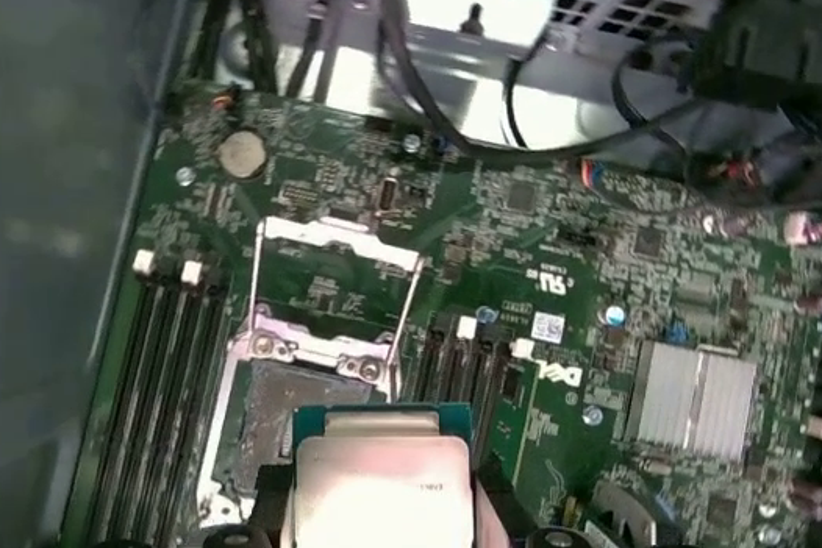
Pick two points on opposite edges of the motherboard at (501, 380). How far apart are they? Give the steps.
True size: about 30.1 cm
Edges: (113, 316), (804, 431)
Apparent size = sqrt((804 - 113)^2 + (431 - 316)^2) = 701 px
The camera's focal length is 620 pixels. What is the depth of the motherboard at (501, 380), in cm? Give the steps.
Depth = focal length * true size / apparent size = 620 * 30.1 / 701 = 26.6 cm
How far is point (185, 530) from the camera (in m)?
0.262
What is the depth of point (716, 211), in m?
0.270
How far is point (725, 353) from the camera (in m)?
0.265
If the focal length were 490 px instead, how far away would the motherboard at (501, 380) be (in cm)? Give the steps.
Depth = focal length * true size / apparent size = 490 * 30.1 / 701 = 21.0 cm
